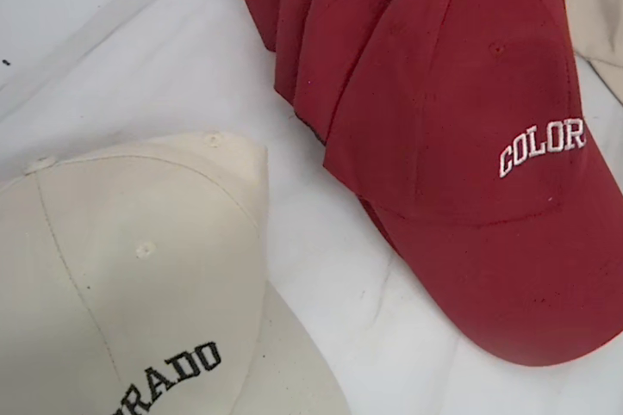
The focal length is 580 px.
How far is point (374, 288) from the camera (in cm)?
33.6
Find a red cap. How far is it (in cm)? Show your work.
Pixel: (464, 152)
Endpoints: (350, 190), (581, 114)
Span in pixels = √((581 − 350)² + (190 − 114)²) = 243 px
Physical span ≈ 13.1 cm
Depth = focal length × physical span / span in pixels = 580 × 13.1 / 243 = 31.3 cm
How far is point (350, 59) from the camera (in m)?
0.318
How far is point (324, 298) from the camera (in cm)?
32.7
